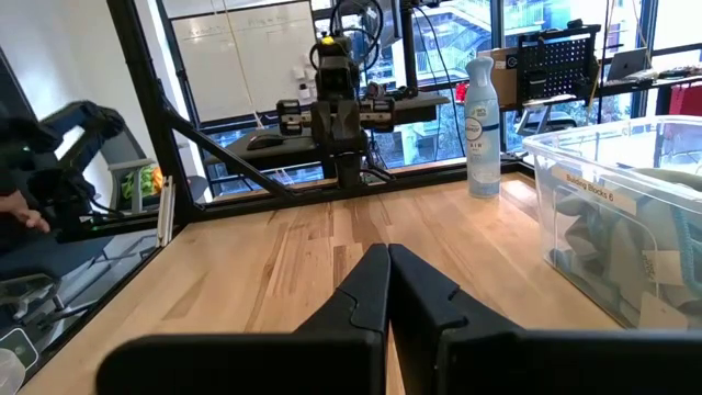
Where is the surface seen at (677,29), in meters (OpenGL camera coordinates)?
(2.908, 1.540, -3.214)

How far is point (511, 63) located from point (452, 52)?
1.531m

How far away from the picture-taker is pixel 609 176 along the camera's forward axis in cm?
27.7

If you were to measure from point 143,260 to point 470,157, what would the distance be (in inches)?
23.88

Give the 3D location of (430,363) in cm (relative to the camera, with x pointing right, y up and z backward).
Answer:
(1.3, -3.0, -6.5)

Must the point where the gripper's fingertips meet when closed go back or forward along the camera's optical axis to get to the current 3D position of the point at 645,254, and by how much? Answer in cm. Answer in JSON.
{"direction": "forward", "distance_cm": 16.1}

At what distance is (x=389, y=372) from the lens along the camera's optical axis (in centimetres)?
30.8

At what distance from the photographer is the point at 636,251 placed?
279mm

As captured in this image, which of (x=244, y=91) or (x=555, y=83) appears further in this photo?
(x=244, y=91)

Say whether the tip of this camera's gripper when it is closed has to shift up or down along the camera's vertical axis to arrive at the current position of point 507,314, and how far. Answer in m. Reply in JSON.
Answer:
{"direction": "down", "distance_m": 0.098}

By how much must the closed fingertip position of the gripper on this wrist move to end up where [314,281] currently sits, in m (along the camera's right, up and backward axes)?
(-0.067, -0.091, -0.360)

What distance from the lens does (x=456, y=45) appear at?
3.412 m

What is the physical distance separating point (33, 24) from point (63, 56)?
243 millimetres

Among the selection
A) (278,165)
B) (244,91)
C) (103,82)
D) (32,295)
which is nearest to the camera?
(278,165)

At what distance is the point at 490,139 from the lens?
24.44 inches

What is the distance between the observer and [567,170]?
1.093 feet

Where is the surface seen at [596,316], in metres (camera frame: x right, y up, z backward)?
(0.226, -0.112, -0.333)

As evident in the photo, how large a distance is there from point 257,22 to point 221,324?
3291mm

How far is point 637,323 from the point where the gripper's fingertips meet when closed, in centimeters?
30.7

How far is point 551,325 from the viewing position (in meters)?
0.333

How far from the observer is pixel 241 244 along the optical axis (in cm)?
61.9

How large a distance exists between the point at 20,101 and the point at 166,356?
3.267 m

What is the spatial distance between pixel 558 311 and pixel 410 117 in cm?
84.0

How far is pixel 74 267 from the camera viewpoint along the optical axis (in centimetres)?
167.6

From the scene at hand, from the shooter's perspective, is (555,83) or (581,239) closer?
(581,239)

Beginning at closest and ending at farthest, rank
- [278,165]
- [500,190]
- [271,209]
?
[500,190]
[271,209]
[278,165]

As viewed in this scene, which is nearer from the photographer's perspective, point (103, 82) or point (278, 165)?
point (278, 165)
